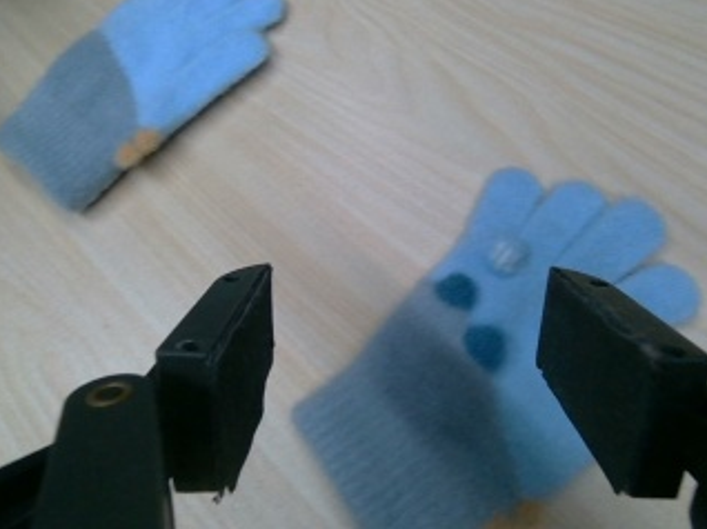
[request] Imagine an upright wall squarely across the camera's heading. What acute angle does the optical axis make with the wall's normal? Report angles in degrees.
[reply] 69 degrees
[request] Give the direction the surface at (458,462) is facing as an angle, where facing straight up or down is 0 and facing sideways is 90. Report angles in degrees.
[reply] 5 degrees
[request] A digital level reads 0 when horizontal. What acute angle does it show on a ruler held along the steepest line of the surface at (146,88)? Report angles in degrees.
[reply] 3 degrees
